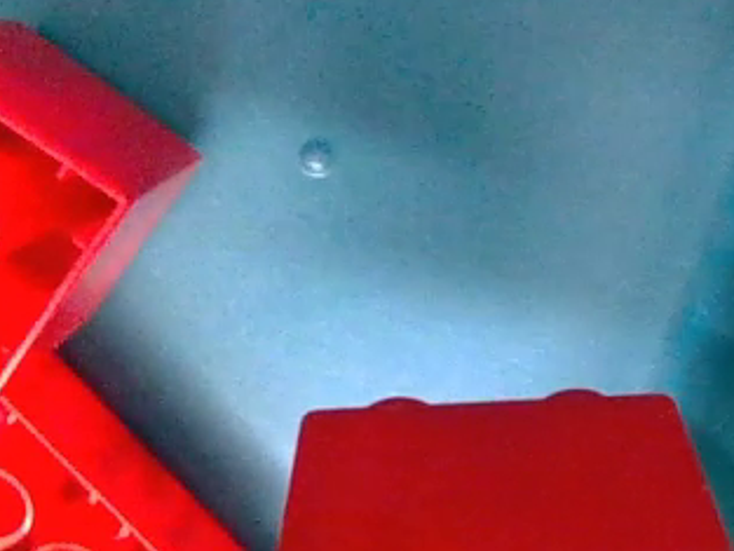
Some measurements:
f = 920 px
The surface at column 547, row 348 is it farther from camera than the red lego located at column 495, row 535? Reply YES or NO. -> YES
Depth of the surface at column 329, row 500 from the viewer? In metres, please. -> 0.066
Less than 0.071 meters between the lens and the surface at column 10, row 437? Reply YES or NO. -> NO
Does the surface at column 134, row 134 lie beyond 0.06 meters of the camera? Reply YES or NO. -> YES
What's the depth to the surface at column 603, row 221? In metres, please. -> 0.145
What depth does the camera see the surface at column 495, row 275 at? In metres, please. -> 0.148
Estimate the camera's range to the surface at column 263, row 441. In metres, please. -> 0.157
